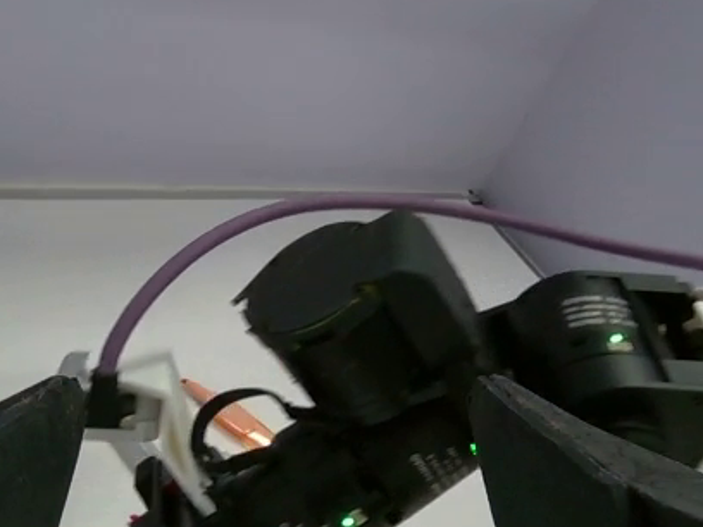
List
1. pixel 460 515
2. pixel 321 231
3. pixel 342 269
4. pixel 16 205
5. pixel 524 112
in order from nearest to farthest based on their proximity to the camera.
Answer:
pixel 342 269 < pixel 321 231 < pixel 460 515 < pixel 16 205 < pixel 524 112

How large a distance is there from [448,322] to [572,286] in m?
0.068

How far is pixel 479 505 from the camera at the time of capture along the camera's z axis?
2.050ft

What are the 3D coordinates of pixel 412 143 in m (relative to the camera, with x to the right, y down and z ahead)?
(0.088, -0.174, 1.016)

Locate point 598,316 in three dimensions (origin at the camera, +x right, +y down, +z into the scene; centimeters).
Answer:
(8.9, 1.9, 24.9)

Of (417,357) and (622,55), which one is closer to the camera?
(417,357)

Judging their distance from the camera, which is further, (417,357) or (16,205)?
(16,205)

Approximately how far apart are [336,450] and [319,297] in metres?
0.067

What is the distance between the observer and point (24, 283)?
0.611 m

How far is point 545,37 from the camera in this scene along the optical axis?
0.990 metres

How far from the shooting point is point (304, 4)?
30.50 inches

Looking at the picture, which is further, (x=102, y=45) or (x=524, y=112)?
(x=524, y=112)

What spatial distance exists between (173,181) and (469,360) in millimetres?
688

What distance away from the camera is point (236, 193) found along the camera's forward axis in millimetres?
872

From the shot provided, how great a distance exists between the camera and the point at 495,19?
92.5cm

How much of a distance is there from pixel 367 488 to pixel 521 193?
2.991 ft

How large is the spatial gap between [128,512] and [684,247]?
2.456 feet

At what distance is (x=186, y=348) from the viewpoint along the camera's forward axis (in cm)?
63.0

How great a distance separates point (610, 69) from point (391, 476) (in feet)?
2.845

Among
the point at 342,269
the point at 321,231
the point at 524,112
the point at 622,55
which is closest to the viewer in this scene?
the point at 342,269

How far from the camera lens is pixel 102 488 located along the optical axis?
48.9 centimetres

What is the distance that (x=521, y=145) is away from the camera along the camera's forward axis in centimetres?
110.6

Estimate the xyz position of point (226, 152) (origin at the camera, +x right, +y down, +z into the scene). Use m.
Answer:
(-0.160, -0.141, 0.864)
